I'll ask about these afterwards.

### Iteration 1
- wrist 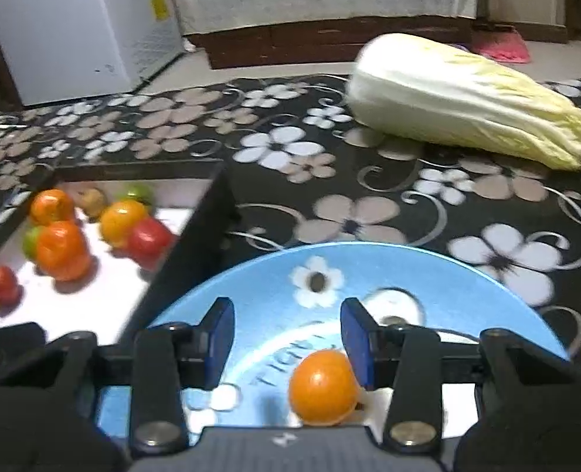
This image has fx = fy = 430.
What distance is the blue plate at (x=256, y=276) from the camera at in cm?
About 22.9 cm.

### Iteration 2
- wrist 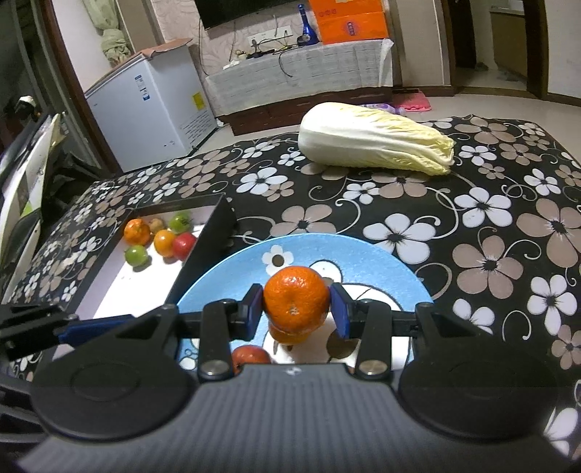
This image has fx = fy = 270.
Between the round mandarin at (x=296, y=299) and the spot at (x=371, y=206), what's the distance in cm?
About 19.3 cm.

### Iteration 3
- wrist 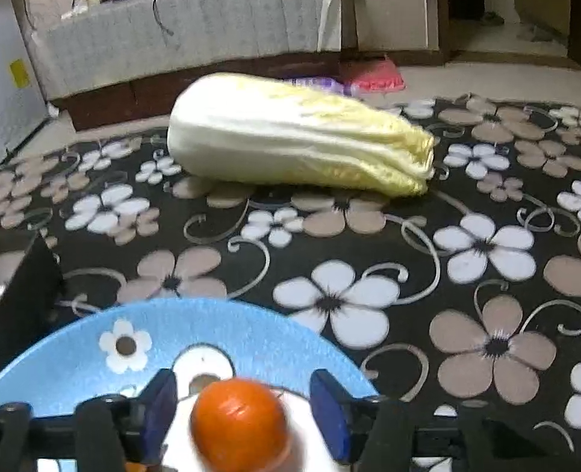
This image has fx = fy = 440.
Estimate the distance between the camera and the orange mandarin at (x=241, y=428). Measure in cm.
About 12.4 cm.

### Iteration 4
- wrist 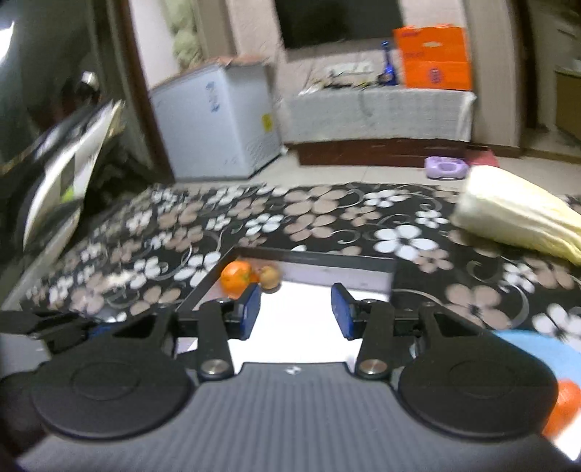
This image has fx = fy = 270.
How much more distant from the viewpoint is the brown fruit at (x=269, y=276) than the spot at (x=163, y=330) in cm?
About 20.9 cm.
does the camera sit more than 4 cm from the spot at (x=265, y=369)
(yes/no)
Yes.
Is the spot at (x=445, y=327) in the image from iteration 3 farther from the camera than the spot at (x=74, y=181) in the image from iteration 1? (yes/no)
No.
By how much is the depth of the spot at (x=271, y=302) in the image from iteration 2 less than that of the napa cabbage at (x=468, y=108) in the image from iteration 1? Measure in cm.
16.8 cm.
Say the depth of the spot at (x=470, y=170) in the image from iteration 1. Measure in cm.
About 31.5 cm.
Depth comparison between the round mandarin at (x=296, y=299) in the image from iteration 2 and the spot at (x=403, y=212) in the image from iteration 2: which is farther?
The spot at (x=403, y=212) in the image from iteration 2.
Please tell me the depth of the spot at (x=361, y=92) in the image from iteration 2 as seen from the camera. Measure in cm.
About 150.3 cm.
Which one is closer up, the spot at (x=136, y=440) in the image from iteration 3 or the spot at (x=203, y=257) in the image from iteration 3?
The spot at (x=136, y=440) in the image from iteration 3.
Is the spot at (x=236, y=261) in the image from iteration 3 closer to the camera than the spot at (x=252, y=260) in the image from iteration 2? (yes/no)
No.
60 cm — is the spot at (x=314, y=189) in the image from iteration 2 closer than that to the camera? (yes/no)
Yes.
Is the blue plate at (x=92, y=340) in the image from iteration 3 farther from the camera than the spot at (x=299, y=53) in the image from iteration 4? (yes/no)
No.
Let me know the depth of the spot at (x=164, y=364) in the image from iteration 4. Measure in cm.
About 5.2 cm.
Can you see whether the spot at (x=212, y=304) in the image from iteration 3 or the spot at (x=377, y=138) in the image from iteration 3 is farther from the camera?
The spot at (x=377, y=138) in the image from iteration 3.
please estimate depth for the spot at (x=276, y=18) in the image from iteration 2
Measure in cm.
About 157.2 cm.
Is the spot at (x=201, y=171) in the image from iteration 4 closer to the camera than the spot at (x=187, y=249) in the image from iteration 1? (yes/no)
No.
